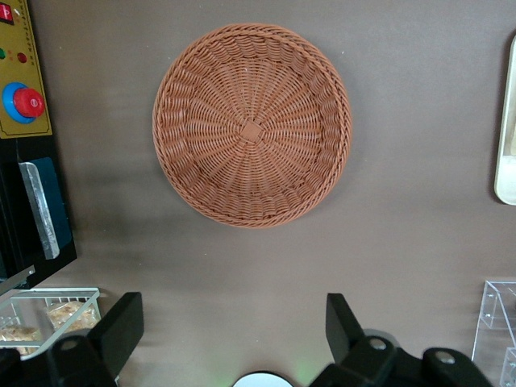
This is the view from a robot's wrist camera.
In the camera's picture, would you move the gripper up or down to point at the basket at column 251, row 125?
Up.
How far forward along the approach axis does the basket at column 251, row 125 sit relative to the gripper's fingertips?
Around 350 millimetres.
Lateral offset, tool tip to the basket at column 251, row 125?
Right 1 millimetre.
